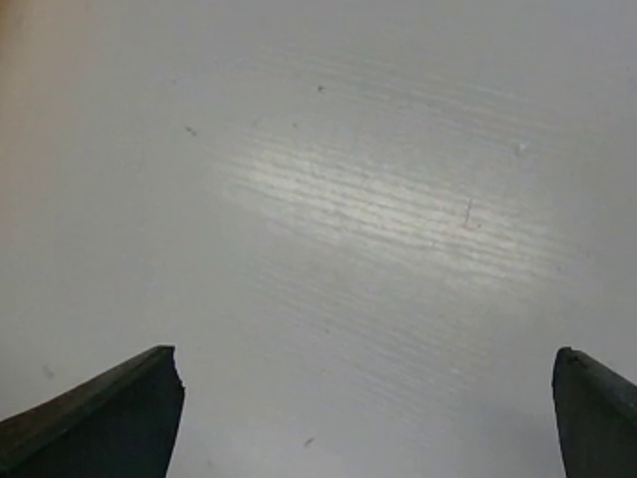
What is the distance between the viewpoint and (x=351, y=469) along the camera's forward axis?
345mm

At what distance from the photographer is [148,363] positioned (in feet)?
0.446

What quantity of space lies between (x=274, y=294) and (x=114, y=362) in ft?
0.340

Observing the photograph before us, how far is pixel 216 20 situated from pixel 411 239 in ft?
0.544

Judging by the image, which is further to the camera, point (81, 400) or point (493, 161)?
point (493, 161)

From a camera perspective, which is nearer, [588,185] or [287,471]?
[588,185]

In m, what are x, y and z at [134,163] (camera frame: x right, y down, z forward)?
(-0.102, -0.042, 0.414)

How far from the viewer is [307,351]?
0.361 m

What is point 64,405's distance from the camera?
11.1 cm

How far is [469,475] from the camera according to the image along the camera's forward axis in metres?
0.323

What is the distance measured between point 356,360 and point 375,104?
12.8cm

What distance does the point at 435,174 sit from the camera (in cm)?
34.6

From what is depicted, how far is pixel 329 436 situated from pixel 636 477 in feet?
0.883

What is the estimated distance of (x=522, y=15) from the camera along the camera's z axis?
0.339m

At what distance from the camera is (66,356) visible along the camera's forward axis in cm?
41.7

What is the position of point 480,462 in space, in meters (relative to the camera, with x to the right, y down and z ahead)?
(0.075, 0.104, 0.322)

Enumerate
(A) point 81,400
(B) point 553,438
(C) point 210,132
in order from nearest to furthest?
(A) point 81,400
(B) point 553,438
(C) point 210,132

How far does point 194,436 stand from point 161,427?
251mm

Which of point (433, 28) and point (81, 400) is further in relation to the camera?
point (433, 28)

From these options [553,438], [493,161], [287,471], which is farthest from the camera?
[287,471]

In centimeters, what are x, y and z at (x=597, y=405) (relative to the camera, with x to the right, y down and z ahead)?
(4.6, 2.7, 11.2)

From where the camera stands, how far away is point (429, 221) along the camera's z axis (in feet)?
1.131

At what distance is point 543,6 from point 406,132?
8.8 cm
